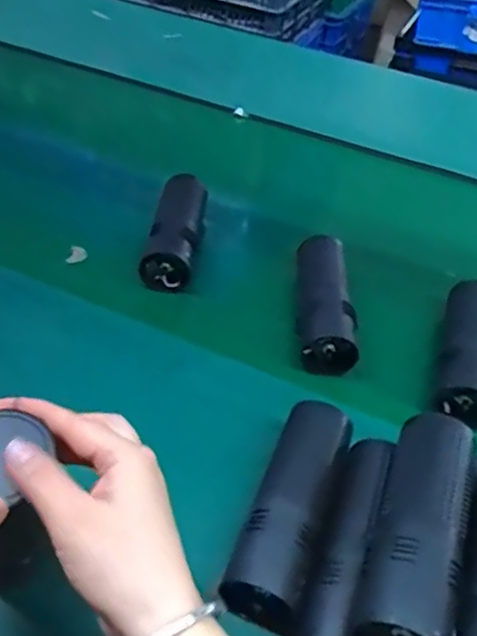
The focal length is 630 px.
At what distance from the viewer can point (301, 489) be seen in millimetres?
470

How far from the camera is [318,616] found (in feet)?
1.31

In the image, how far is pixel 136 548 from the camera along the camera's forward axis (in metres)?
0.29

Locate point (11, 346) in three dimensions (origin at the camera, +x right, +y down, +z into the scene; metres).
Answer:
(-0.363, 0.045, 1.007)

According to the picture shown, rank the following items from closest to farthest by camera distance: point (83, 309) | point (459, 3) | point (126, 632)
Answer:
1. point (126, 632)
2. point (83, 309)
3. point (459, 3)

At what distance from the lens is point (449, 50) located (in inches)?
72.97

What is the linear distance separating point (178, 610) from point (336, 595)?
0.16 metres

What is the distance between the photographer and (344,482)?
18.66 inches

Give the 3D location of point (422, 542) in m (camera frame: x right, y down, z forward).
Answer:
(0.109, 0.133, 0.381)

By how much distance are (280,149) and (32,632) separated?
1.57 metres

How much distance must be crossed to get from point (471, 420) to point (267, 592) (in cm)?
25.9

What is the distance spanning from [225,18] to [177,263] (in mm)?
1265

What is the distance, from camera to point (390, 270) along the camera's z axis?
2146mm

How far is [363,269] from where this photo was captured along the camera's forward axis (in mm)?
2164

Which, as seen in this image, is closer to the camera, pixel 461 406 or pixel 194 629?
pixel 194 629

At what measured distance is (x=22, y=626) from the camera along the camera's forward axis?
0.42m

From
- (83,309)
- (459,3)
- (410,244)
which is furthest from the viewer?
(410,244)

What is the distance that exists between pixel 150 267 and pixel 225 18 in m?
1.26

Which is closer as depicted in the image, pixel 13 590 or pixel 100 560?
pixel 100 560

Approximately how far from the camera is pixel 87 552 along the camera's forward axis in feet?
0.94

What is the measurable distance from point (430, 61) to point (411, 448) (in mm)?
1759

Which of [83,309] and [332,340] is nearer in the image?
[332,340]

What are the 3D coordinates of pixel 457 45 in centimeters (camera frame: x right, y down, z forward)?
(64.9, -80.5, 184.5)
